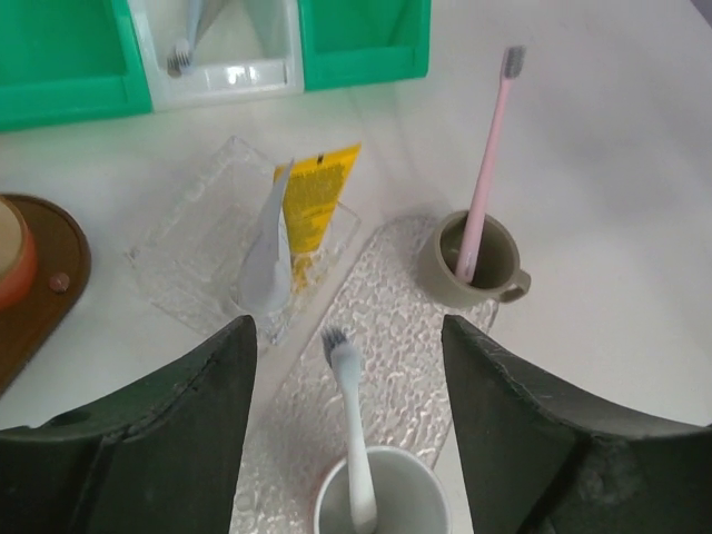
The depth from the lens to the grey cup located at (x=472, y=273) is 0.36 m.
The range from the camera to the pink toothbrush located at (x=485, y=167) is 0.34 m.
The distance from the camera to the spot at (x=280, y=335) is 0.32 m.
